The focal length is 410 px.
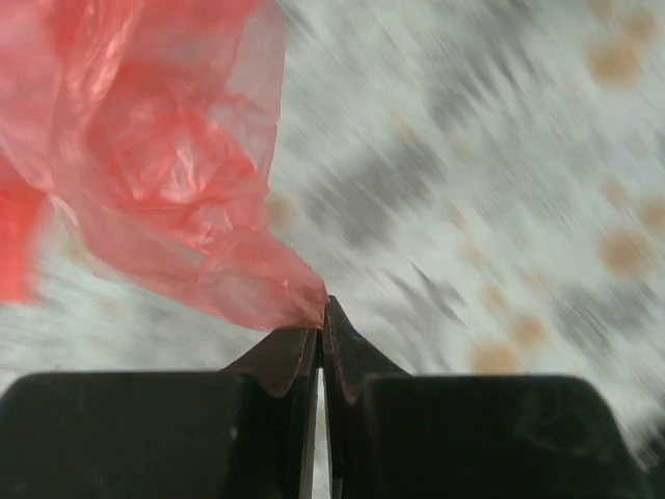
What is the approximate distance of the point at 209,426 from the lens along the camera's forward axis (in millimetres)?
31

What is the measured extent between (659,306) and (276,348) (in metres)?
0.38

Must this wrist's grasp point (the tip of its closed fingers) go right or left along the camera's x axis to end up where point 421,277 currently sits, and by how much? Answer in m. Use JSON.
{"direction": "right", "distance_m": 0.089}

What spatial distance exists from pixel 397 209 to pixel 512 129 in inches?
5.08

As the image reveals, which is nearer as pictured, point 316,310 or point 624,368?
point 316,310

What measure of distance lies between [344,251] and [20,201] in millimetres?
350

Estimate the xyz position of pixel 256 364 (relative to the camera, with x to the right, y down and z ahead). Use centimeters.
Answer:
(-1.4, 2.3, 8.3)

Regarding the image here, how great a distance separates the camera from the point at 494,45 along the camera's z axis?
385 mm

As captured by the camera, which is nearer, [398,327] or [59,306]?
[398,327]

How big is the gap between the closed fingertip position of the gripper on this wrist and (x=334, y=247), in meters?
0.23

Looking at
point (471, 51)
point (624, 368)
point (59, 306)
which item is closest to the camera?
point (624, 368)

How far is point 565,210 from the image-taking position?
0.36 meters

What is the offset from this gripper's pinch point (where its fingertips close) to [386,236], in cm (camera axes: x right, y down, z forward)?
(5.8, -3.3, 22.8)

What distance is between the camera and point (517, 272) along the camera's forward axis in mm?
357

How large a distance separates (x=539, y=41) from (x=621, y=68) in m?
0.08

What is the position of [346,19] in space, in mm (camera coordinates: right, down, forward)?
(22, -237, 409)

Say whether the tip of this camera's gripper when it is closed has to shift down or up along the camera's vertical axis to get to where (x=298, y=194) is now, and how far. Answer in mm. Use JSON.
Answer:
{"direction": "up", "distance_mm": 74}

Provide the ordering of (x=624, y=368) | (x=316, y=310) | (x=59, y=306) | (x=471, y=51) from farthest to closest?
(x=59, y=306)
(x=471, y=51)
(x=624, y=368)
(x=316, y=310)

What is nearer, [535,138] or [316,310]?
[316,310]

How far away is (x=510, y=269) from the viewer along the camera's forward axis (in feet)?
1.18

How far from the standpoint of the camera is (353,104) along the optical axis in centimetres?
39.7

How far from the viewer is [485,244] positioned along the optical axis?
364mm

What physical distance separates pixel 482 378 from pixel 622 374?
39.5 cm

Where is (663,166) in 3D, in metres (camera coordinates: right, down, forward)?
(0.296, -0.075, 0.351)

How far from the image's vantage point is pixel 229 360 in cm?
38.3

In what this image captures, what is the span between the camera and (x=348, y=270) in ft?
1.24

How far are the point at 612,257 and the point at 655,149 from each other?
0.341 feet
